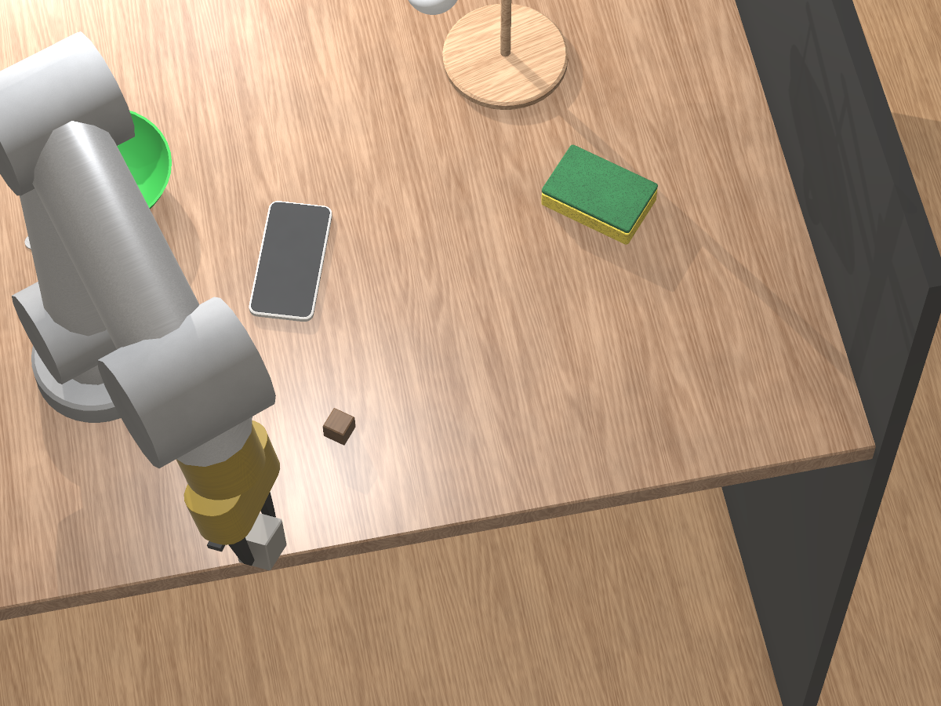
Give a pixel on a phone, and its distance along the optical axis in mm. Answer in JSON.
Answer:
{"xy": [290, 261], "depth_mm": 2731}

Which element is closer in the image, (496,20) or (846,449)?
(846,449)

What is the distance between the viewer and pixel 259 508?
224.1 cm

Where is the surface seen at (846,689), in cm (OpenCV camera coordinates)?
(50.5, 45.2, 338.7)

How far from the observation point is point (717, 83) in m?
2.853

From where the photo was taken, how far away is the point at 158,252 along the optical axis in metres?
2.114

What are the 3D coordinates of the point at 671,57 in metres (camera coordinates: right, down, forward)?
(0.229, -0.336, 2.871)

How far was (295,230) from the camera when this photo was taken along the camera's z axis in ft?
9.024

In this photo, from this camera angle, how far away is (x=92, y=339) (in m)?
2.533

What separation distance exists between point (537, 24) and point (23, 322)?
0.700 meters

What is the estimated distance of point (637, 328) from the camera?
269.8 cm

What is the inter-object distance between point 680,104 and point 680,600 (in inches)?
34.31

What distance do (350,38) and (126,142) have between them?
0.949 feet

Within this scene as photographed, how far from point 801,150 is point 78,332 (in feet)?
2.627

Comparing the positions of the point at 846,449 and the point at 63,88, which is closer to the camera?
the point at 63,88

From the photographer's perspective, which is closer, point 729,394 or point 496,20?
point 729,394

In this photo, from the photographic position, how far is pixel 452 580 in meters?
3.468

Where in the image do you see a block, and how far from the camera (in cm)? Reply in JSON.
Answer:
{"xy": [266, 541], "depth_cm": 229.7}

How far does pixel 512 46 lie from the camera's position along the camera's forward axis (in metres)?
2.862
